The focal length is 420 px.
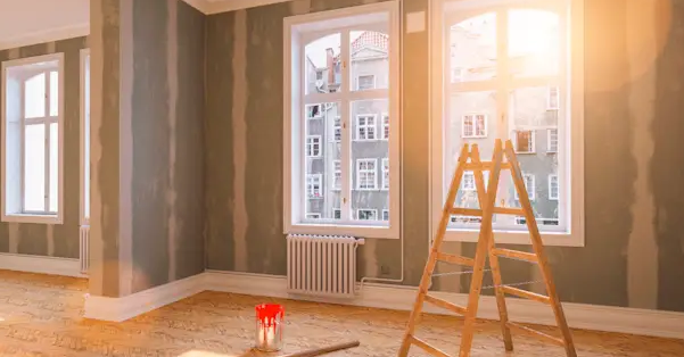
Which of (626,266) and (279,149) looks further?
(279,149)

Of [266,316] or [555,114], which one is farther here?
[555,114]

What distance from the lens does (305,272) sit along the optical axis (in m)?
3.93

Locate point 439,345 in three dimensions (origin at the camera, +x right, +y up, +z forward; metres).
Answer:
(0.67, -1.13, 2.79)

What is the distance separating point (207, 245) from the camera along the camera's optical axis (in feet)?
14.9

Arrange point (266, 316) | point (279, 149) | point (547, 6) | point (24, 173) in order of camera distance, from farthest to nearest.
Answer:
point (24, 173) → point (279, 149) → point (547, 6) → point (266, 316)

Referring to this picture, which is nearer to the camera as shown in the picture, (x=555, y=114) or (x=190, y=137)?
(x=555, y=114)

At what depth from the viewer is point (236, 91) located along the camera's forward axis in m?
4.44

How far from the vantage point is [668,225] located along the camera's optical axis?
2820mm

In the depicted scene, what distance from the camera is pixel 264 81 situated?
14.1 ft

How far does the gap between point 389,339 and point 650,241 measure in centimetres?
204

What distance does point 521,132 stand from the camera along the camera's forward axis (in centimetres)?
350

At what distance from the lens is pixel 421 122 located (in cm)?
359

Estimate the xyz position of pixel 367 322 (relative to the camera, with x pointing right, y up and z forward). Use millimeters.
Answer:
(209, -1146, 3324)

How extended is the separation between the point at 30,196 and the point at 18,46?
197cm

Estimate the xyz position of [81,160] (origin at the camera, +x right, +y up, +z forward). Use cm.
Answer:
(-308, 21, 531)

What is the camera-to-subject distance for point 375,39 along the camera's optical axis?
13.5 feet

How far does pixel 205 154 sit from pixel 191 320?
1787 millimetres

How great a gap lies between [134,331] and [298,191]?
1.79 metres

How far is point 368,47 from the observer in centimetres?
415

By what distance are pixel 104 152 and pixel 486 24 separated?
349 centimetres

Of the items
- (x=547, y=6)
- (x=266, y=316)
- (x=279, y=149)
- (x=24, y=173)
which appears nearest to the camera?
(x=266, y=316)

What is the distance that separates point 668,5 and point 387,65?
2225 mm
